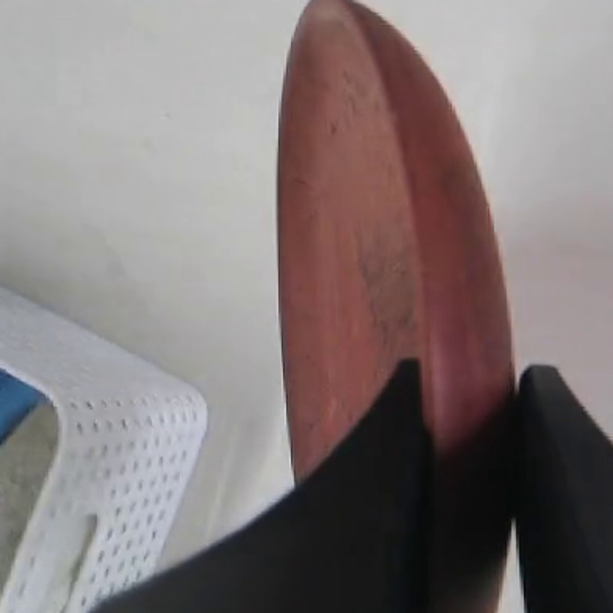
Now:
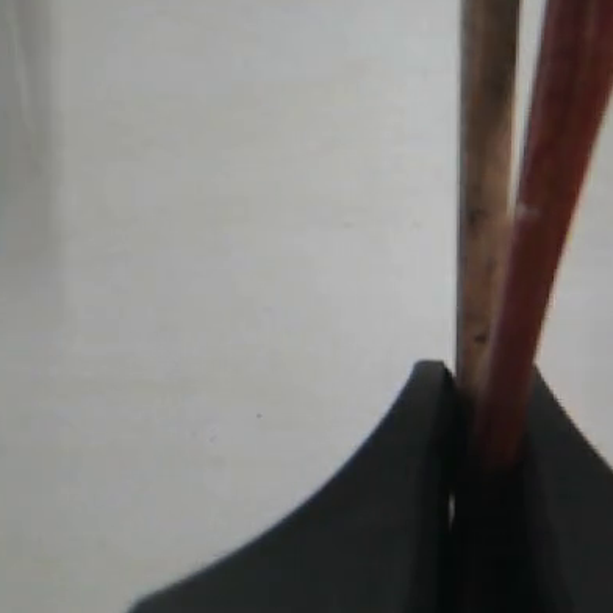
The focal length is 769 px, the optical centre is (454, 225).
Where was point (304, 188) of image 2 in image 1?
out of view
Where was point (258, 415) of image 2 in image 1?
out of view
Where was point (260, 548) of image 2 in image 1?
on the gripper
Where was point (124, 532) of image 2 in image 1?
out of view
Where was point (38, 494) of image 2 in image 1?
out of view
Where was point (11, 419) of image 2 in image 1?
out of view
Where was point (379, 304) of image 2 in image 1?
out of view
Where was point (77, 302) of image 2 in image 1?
out of view
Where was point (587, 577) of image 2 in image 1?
on the gripper
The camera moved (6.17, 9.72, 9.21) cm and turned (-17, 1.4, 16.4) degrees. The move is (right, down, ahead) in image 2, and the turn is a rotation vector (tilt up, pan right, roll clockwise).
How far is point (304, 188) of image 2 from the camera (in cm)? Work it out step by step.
In image 1: out of view, so can't triangulate
Depth ≈ 23.5 cm
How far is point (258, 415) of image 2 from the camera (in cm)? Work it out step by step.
In image 1: out of view, so can't triangulate
Depth ≈ 26.0 cm
